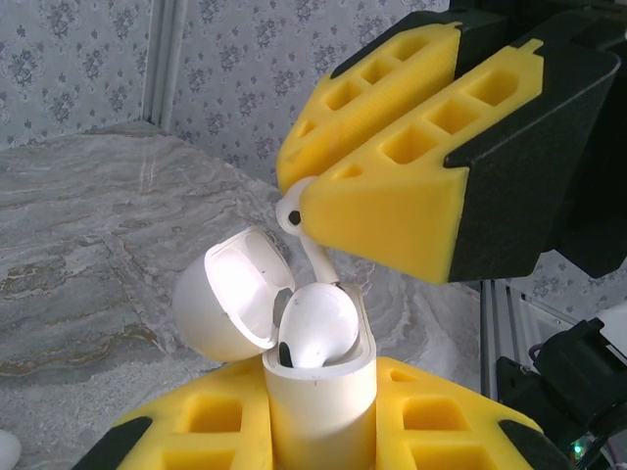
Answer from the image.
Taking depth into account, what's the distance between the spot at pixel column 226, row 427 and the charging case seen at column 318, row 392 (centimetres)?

about 2.0 cm

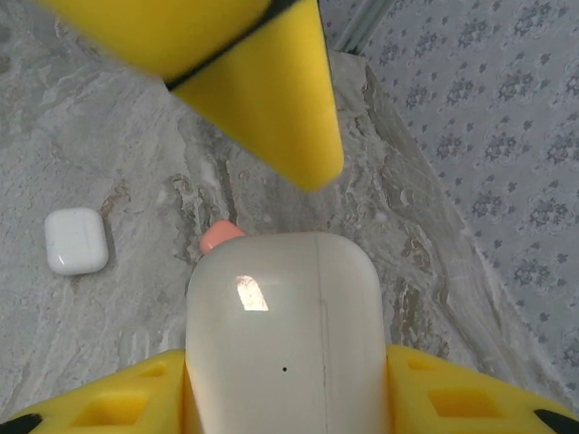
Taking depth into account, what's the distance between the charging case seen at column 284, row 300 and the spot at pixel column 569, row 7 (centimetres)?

about 62.3 cm

